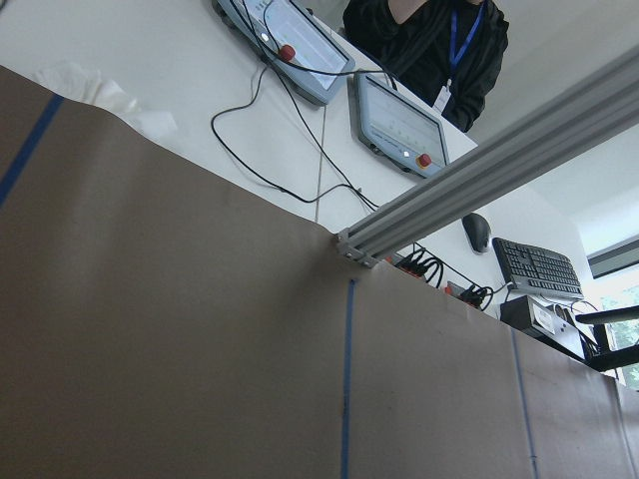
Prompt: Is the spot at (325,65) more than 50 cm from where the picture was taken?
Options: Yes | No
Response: Yes

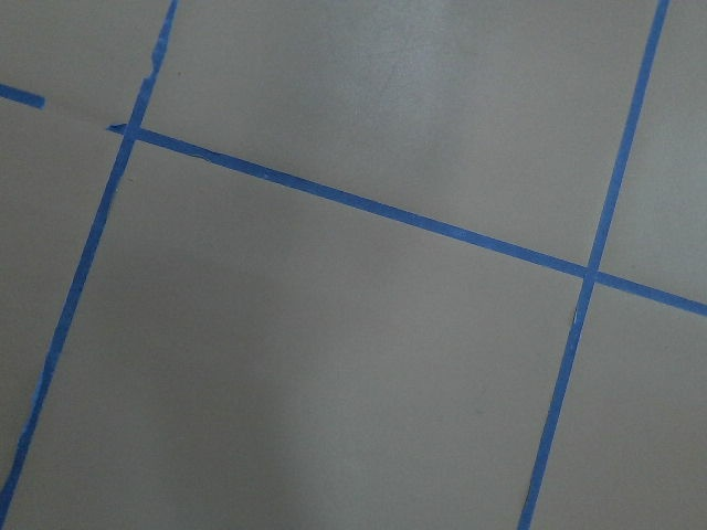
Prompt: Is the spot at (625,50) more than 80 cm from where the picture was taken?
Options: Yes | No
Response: No

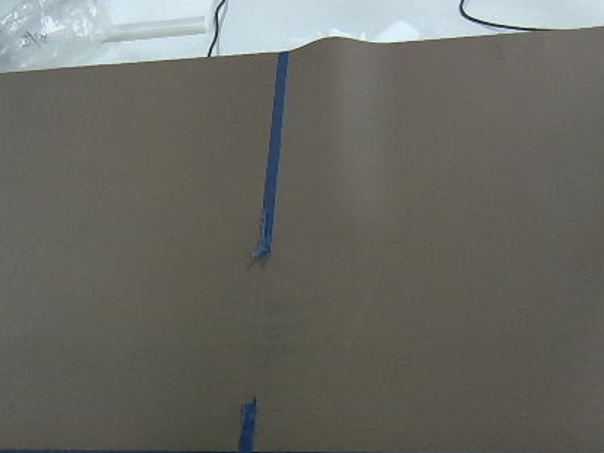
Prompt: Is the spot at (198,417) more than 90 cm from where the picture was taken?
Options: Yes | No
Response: No

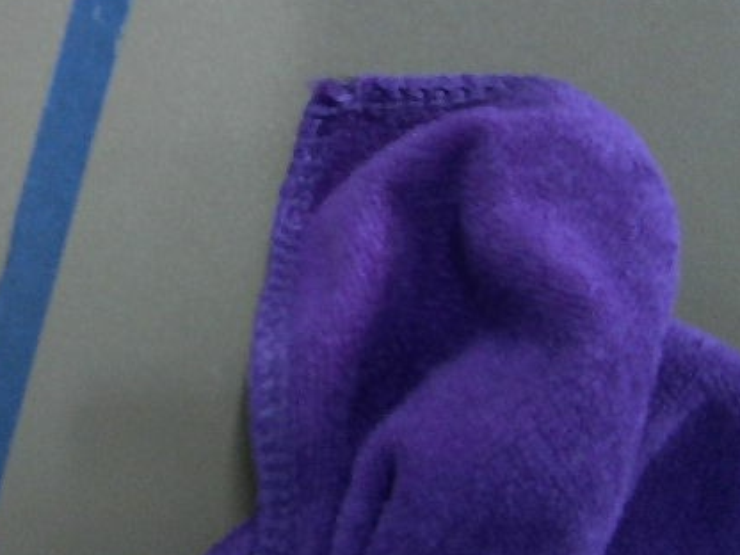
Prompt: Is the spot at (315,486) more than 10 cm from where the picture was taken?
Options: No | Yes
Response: Yes

